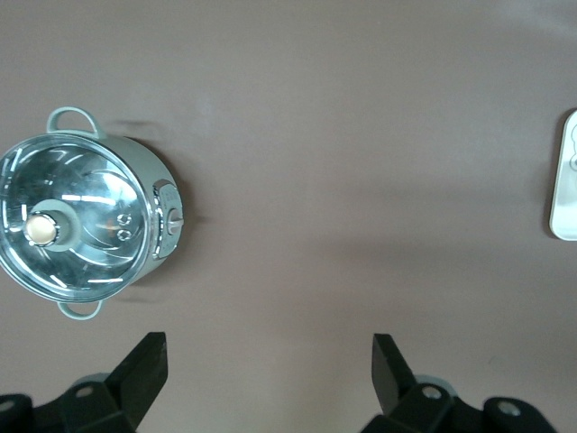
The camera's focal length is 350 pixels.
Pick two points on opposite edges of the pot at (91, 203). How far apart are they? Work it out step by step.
Actual size ≈ 26.3 cm
Edge pixels: (13, 278), (144, 147)
Size in the image = √((144 − 13)² + (278 − 147)²) = 185 px
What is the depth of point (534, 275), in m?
0.616
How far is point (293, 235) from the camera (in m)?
0.615
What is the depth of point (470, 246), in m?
0.610
